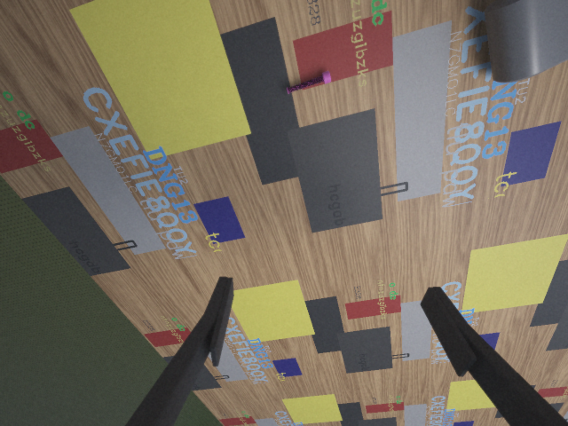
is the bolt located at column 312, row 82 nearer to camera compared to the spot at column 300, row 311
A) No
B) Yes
B)
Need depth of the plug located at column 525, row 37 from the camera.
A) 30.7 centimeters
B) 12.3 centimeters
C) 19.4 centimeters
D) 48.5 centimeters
B)
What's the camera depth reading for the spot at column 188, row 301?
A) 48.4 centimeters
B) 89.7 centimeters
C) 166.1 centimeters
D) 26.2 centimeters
D)
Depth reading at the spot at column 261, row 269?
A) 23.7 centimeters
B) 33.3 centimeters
A)
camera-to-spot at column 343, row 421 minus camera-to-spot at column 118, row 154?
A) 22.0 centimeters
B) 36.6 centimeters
A)
